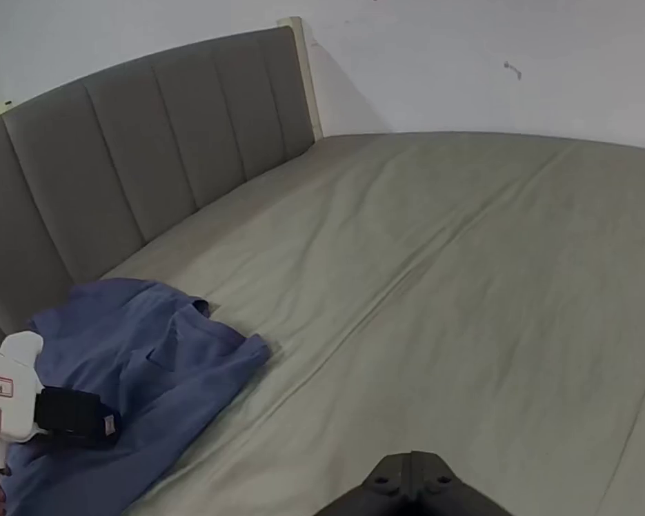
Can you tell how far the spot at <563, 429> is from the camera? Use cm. 22.3
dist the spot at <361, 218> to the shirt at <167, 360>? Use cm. 34.2
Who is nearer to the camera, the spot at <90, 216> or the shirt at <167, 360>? shirt at <167, 360>
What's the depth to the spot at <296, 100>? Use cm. 105.3
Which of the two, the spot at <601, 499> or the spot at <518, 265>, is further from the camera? spot at <518, 265>
